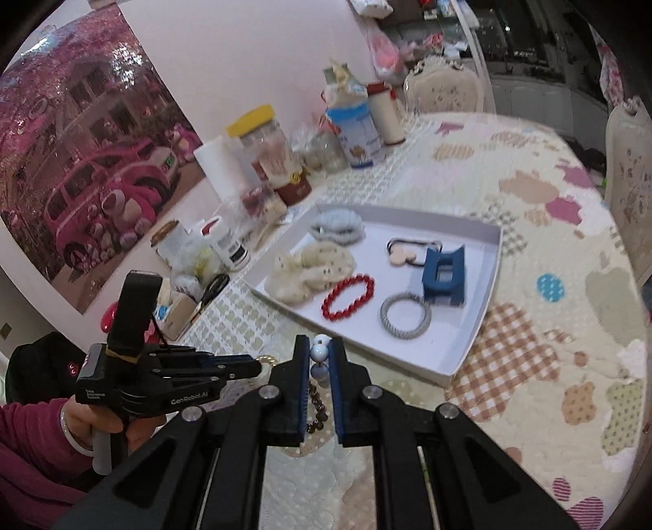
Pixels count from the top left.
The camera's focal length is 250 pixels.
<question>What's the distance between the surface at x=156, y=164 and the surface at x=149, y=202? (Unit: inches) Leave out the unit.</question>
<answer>3.6</answer>
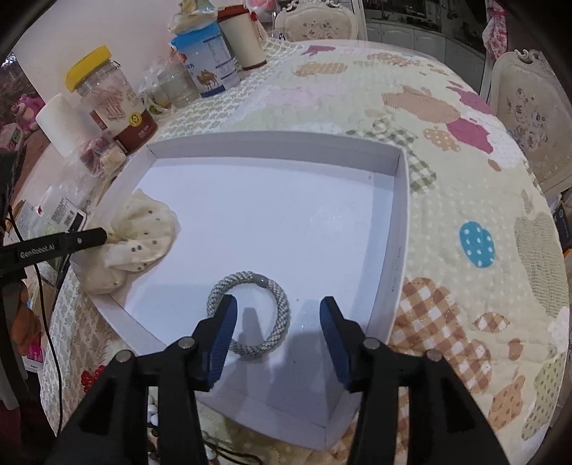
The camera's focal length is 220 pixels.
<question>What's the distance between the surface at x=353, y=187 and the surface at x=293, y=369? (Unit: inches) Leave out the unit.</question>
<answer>5.7</answer>
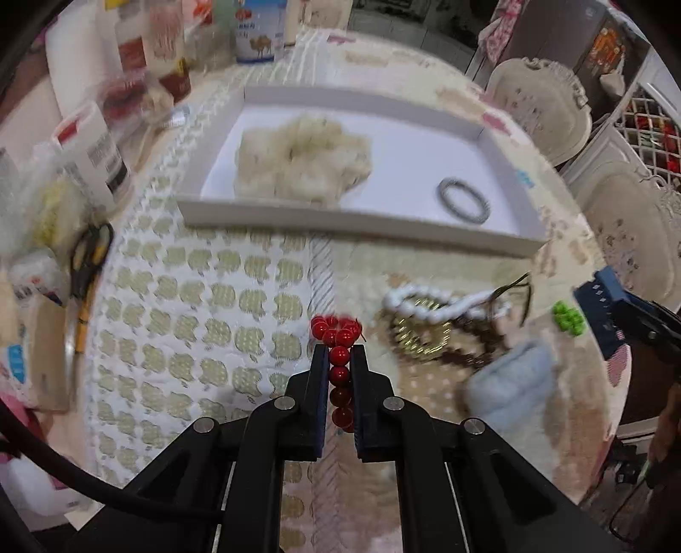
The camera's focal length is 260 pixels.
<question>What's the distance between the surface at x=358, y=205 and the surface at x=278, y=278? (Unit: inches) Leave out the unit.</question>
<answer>3.6</answer>
